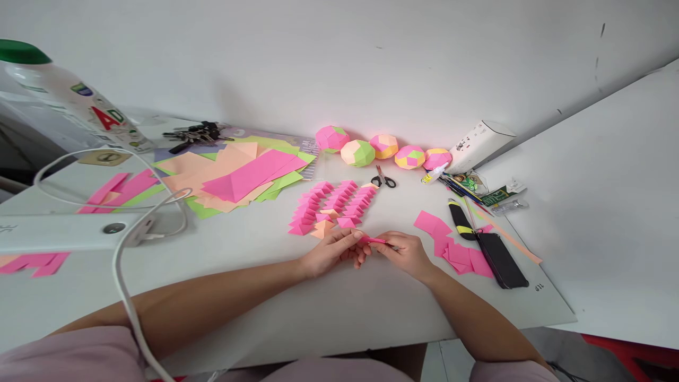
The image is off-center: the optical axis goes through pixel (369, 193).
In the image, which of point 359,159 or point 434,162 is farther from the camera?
point 434,162

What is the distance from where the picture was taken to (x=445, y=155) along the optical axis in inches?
20.43

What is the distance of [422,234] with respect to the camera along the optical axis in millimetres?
399

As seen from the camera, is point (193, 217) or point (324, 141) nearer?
point (193, 217)

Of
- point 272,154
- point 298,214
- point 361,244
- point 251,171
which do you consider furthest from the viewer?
point 272,154

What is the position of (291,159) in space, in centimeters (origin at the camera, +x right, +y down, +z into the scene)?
(-20.4, -11.8, 44.4)

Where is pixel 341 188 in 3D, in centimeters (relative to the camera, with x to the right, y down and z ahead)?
(-6.8, -1.5, 41.4)

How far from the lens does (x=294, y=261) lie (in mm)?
257

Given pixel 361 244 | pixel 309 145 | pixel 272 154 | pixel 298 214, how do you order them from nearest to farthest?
pixel 361 244
pixel 298 214
pixel 272 154
pixel 309 145

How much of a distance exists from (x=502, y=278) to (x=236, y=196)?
0.603 metres

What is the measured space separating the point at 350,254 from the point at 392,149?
14.71 inches

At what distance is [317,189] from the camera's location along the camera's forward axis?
39.4 cm

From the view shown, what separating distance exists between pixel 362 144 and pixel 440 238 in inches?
14.04

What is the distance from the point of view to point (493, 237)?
1.418 ft

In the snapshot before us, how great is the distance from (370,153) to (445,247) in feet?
1.152

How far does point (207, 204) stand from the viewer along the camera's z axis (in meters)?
0.327

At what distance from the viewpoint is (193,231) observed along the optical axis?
0.965 feet

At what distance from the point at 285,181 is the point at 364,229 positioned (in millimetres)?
232

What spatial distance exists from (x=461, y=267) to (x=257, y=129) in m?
0.709

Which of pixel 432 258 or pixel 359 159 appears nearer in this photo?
pixel 432 258

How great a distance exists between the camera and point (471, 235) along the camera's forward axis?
42.2 centimetres

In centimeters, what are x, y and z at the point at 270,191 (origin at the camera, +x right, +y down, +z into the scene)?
(-21.8, -0.3, 37.3)

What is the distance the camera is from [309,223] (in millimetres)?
344
